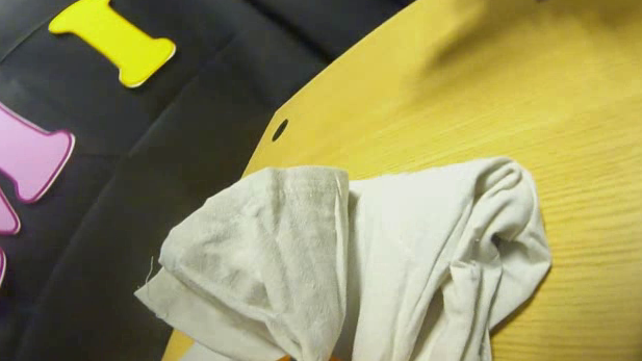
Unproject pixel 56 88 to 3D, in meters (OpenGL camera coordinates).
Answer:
(-0.463, 0.200, -0.433)

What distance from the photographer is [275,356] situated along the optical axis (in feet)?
0.39

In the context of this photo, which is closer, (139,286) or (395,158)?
(395,158)

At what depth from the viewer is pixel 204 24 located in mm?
684

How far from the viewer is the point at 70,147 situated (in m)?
0.43

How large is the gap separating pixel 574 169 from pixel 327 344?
0.14m

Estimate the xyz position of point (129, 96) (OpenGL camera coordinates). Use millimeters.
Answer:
(-351, 186, -529)

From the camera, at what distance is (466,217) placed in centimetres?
11.3

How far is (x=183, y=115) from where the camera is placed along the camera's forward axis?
59.5 centimetres

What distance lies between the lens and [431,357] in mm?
97

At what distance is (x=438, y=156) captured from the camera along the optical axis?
0.20 m

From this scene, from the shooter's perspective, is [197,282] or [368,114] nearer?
[197,282]

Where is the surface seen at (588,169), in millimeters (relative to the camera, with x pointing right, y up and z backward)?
(118, 9, -112)

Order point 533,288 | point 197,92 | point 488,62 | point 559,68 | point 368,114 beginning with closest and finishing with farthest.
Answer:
point 533,288, point 559,68, point 488,62, point 368,114, point 197,92

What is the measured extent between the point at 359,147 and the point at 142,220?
0.40 m

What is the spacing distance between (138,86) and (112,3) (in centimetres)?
27.8

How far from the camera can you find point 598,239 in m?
0.09

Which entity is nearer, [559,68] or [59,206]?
[559,68]

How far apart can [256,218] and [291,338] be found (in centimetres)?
5.7

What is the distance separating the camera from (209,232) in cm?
12.7

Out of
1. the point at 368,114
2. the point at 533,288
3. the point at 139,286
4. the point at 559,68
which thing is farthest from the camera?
the point at 139,286

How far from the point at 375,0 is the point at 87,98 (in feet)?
2.35
